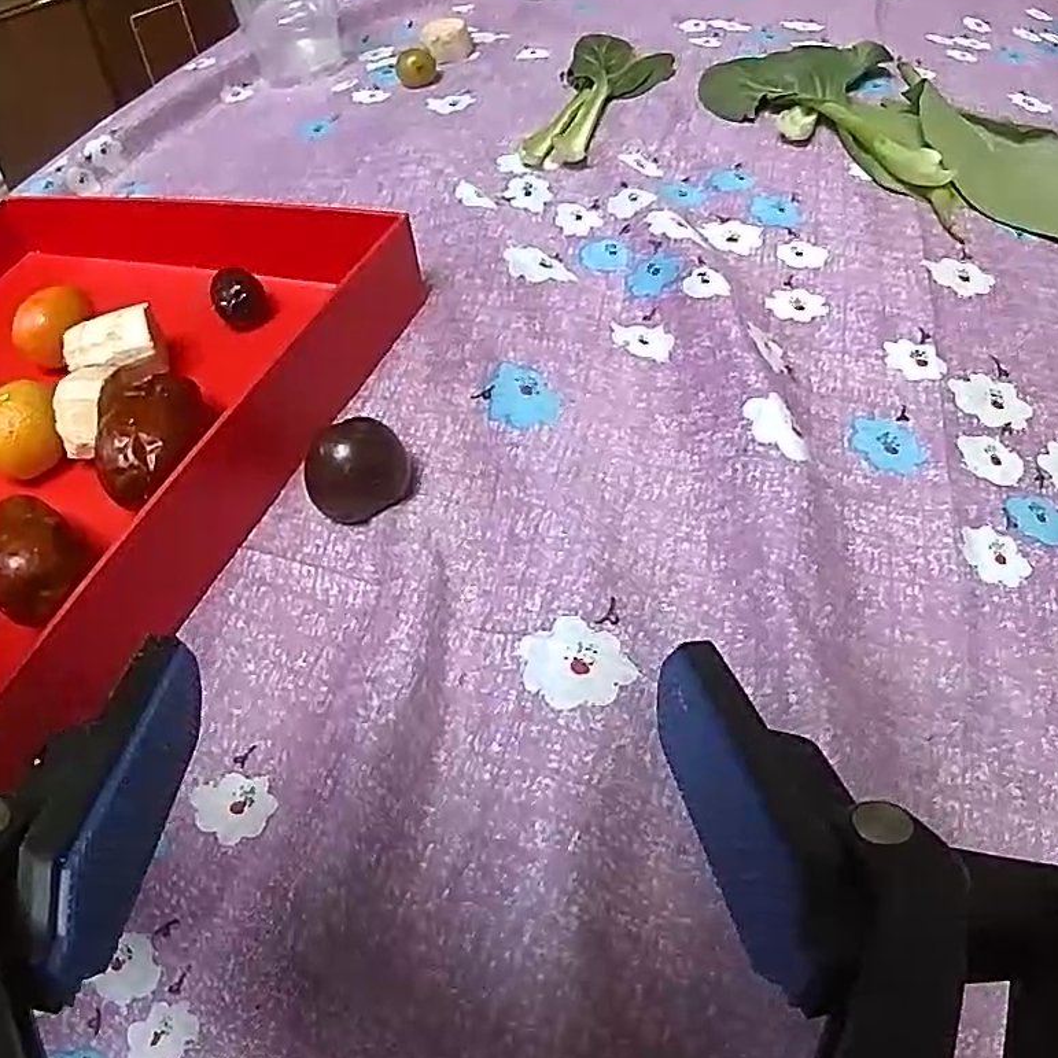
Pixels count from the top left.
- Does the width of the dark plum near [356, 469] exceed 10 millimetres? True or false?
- true
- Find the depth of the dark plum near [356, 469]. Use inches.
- 8.5 inches
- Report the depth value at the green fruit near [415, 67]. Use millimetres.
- 440 millimetres
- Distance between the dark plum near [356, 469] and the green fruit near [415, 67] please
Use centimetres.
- 30.9 centimetres
